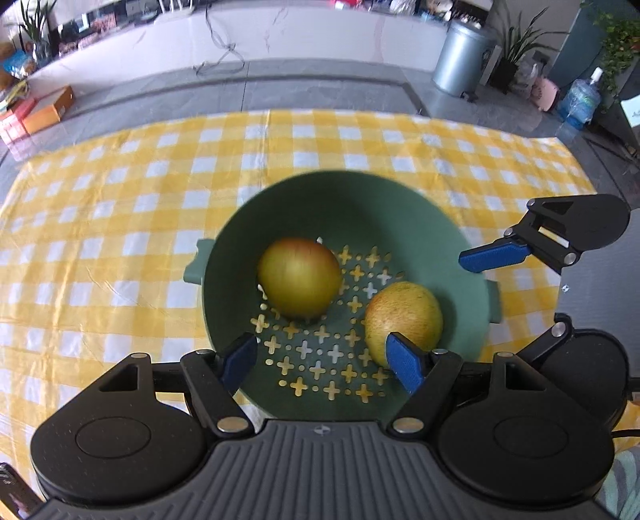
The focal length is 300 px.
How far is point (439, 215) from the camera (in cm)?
22.3
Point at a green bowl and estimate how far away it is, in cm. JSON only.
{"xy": [316, 371], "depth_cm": 23.6}
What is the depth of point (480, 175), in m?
0.37
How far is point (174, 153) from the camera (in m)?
0.33
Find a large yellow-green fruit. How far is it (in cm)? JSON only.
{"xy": [405, 307], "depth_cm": 20.4}
